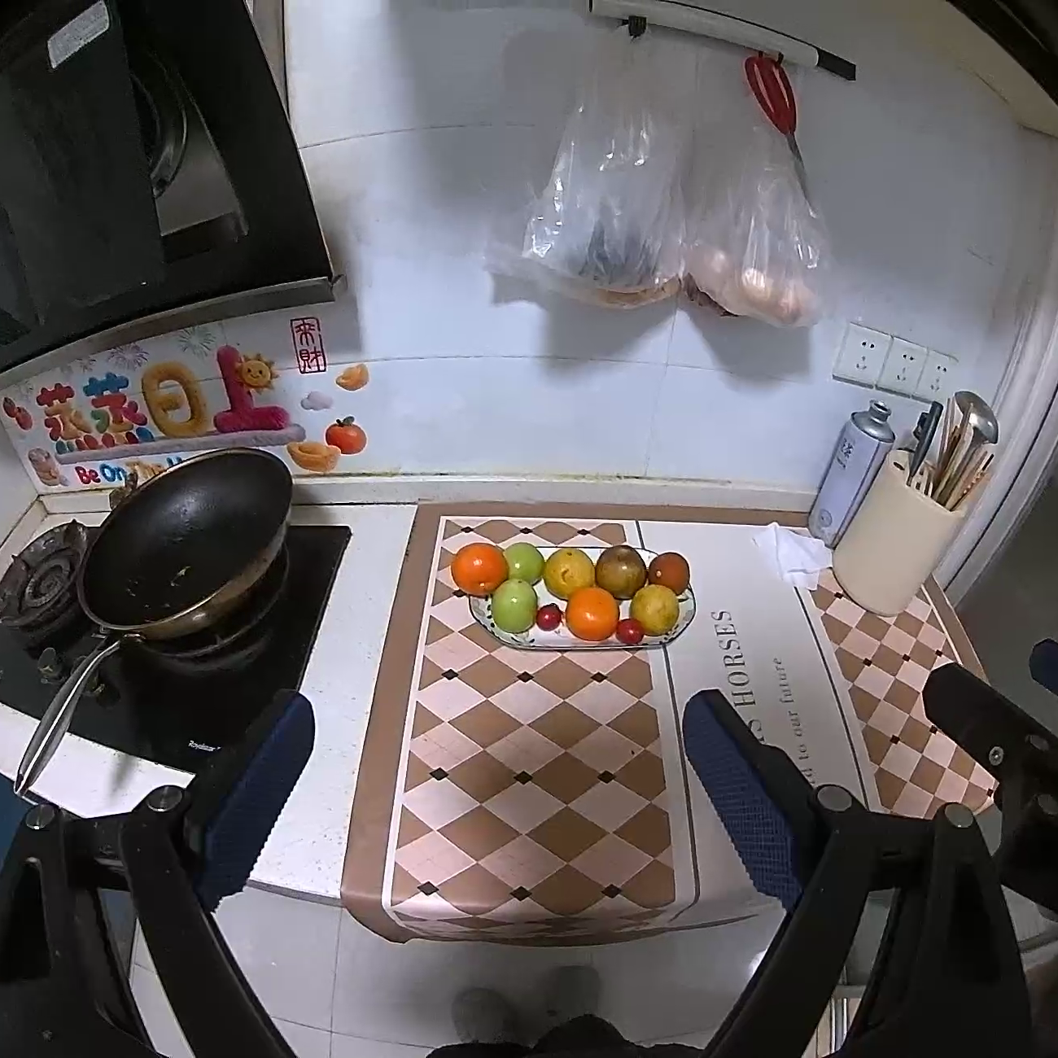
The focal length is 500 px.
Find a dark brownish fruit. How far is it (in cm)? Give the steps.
Location: (621, 570)
Edge pixels: (599, 556), (642, 585)
Size in the image = sqrt((642 - 599)^2 + (585 - 556)^2) = 52 px
Physical size ≈ 6.1 cm
Depth = focal length * physical size / size in the image = 500 * 6.1 / 52 = 58.7 cm
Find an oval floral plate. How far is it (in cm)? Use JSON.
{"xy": [531, 640], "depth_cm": 55.4}
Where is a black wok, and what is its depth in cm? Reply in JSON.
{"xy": [187, 545], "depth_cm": 59.1}
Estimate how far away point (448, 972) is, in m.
0.826
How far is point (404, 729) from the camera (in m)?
0.489
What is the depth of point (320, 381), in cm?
62.0
